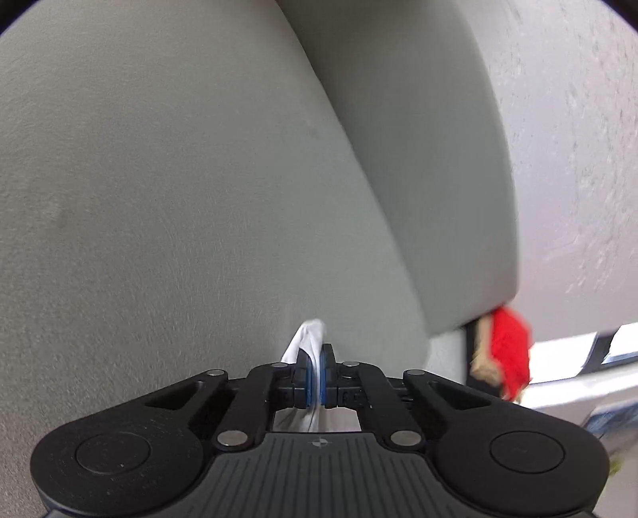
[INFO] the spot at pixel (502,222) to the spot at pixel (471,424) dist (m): 0.523
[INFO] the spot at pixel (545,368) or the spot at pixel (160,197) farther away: spot at pixel (545,368)
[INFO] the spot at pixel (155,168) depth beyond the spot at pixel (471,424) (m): 0.039
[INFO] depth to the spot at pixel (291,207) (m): 0.188
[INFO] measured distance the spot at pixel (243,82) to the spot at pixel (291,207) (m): 0.094
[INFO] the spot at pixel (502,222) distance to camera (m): 0.467
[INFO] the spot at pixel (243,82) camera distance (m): 0.158
